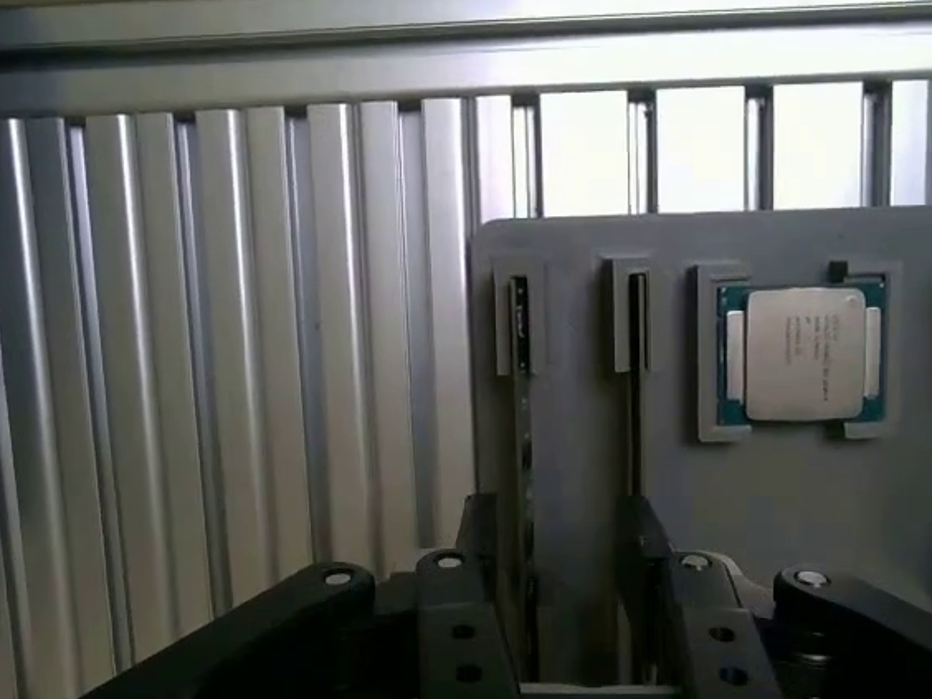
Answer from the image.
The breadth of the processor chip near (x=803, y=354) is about 3.7 cm.
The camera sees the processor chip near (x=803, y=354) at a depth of 20.6 cm.
